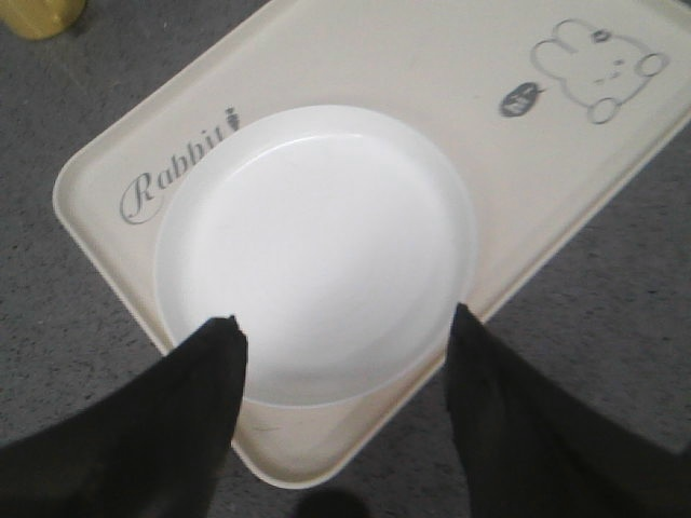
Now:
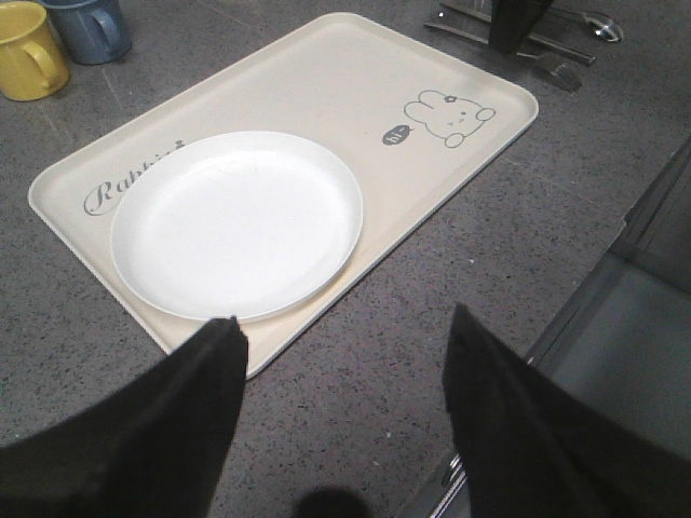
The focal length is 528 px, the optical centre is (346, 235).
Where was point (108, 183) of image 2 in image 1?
[147, 176]
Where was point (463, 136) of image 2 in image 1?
[617, 104]
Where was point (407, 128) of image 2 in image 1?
[536, 89]
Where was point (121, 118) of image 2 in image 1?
[154, 68]
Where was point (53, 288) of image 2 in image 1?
[95, 327]
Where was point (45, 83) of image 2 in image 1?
[56, 17]
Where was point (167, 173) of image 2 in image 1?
[216, 169]
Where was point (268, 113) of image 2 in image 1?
[340, 63]
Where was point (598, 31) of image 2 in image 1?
out of view
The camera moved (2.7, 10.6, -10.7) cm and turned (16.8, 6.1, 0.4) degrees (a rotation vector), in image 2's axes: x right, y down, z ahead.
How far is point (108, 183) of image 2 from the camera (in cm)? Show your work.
Same point in image 1: (147, 176)
Lens distortion: small
With the camera's turn undone = (147, 176) rotated by (-16.8, -6.1, -0.4) degrees = (77, 335)
Shift in y = 335 − 183 = 152 px
Pixels from centre = 335 − 235 = 100 px
Depth = (focal length × move down − pixels from centre × move ahead) / shift = (528 × 10.6 − 100 × (-10.7)) / 152 = (5596.8 − (-1070)) / 152 = 6666.8 / 152 = 43.9 cm
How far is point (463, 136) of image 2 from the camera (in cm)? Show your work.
Same point in image 1: (617, 104)
Lens distortion: small
With the camera's turn undone = (617, 104) rotated by (-16.8, -6.1, -0.4) degrees = (543, 262)
Shift in y = 262 − 136 = 126 px
Pixels from centre = 262 − 235 = 27 px
Depth = (focal length × move down − pixels from centre × move ahead) / shift = (528 × 10.6 − 27 × (-10.7)) / 126 = (5596.8 − (-288.9)) / 126 = 5885.7 / 126 = 46.7 cm
